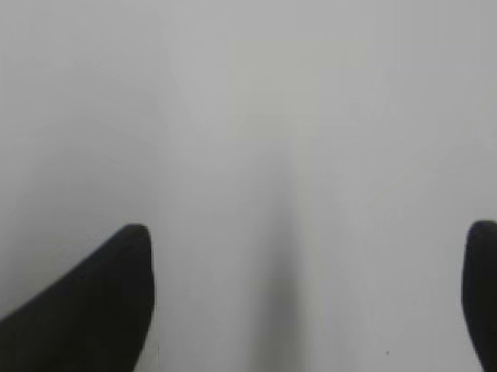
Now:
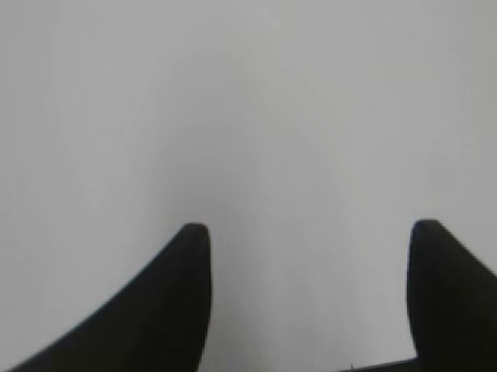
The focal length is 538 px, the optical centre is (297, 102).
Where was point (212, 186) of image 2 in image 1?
out of view
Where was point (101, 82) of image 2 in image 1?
out of view
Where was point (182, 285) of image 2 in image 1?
on the gripper
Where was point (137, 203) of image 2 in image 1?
out of view
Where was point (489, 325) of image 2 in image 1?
on the gripper
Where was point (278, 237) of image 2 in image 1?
out of view
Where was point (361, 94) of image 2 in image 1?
out of view
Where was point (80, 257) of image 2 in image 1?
out of view
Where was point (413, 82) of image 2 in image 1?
out of view
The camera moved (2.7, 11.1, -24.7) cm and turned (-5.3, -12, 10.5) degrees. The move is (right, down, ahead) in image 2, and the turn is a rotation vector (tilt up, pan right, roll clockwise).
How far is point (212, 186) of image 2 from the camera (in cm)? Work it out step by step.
Match in image 1: out of view, so can't triangulate
Depth ~ 40.4 cm
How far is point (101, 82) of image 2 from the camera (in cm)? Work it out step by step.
Match in image 1: out of view, so can't triangulate
Depth ~ 46.1 cm
